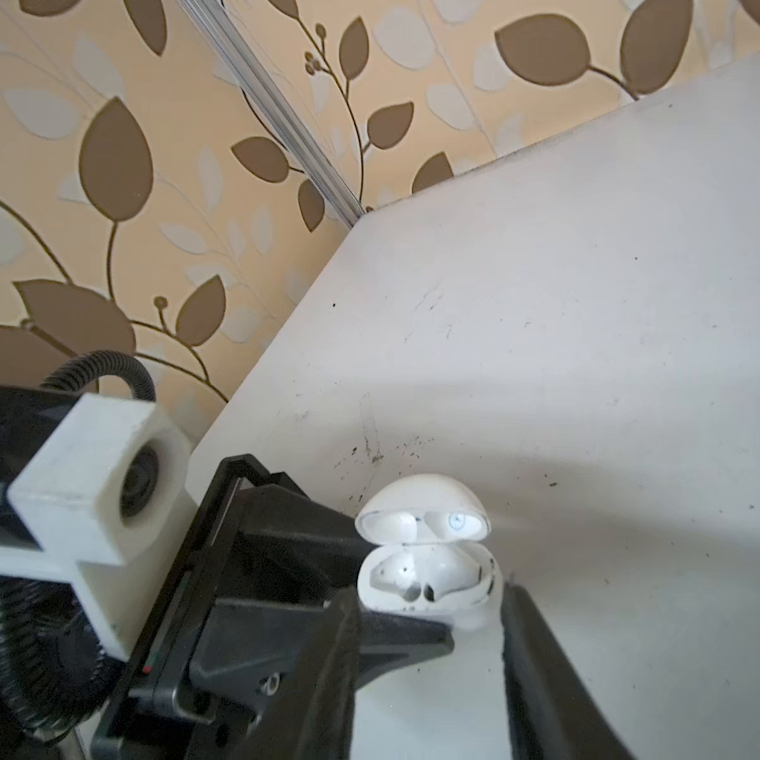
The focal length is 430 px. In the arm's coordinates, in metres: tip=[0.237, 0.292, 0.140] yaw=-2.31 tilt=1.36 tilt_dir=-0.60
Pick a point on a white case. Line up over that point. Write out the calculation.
White case: pixel (425, 558)
Spot straight below the gripper: (611, 739)
Gap right in the picture ≈ -0.018 m
Gap up in the picture ≈ 0.028 m
Picture right, in the arm's axes = (cos(yaw), sin(yaw)) = (cos(-2.31), sin(-2.31)) = (-0.674, -0.739)
Picture up, in the arm's axes = (-sin(yaw), cos(yaw)) = (0.739, -0.674)
Move = gap right × picture right + gap up × picture up = -0.018 × (-0.674, -0.739) + 0.028 × (0.739, -0.674) = (0.033, -0.006) m
Goal = tip + move = (0.237, 0.292) + (0.033, -0.006) = (0.270, 0.286) m
Length of the move = √(0.033² + (-0.006)²) = 0.034 m
Lined up already (within 0.02 m)? 0.034 ≥ 0.02, so no
